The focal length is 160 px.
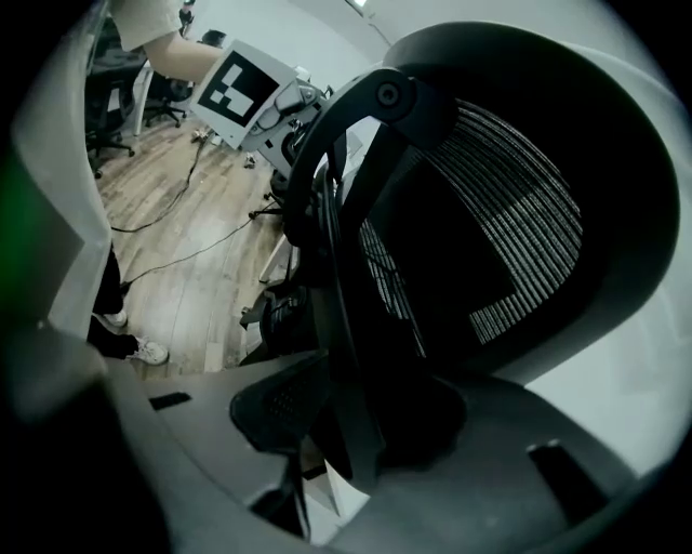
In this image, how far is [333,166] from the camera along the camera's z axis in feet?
0.66

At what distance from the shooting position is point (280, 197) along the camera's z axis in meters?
1.06

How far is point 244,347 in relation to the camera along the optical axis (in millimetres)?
802

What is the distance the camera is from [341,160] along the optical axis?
0.648ft

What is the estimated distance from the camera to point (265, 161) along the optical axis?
1.74 metres

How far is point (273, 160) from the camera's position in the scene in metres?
0.17
